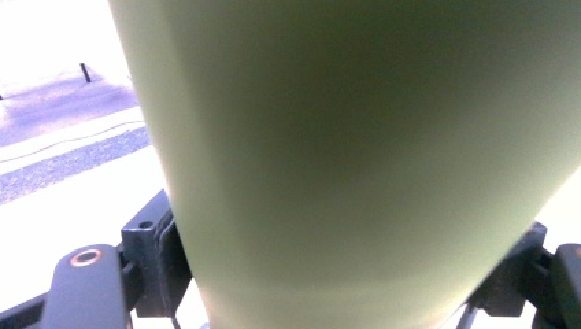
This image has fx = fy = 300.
<question>Please compute the straight-line distance between the spot at pixel (102, 240) and the spot at pixel (85, 167). (Unit: cm) Leave out the unit.</question>
<answer>123.8</answer>
<question>Does the camera see the spot at pixel (102, 240) at a greater distance than the spot at pixel (85, 167)? True or false?</question>
<answer>false</answer>
<question>In three-dimensional space, how far apart are the spot at pixel (48, 165) and the spot at pixel (124, 166)? (Unit: cm) Leave out the unit.</question>
<answer>126.1</answer>
<question>For this image, determine the depth of the spot at pixel (45, 204). (Unit: cm) Leave out the unit.</question>
<answer>25.5</answer>
<question>How far from the spot at pixel (23, 65) is the spot at pixel (113, 228)? (Unit: cm) Leave out the unit.</question>
<answer>145.4</answer>
<question>distance from camera to the spot at pixel (113, 228)? (Unit: cm) Leave out the unit.</question>
<answer>24.1</answer>
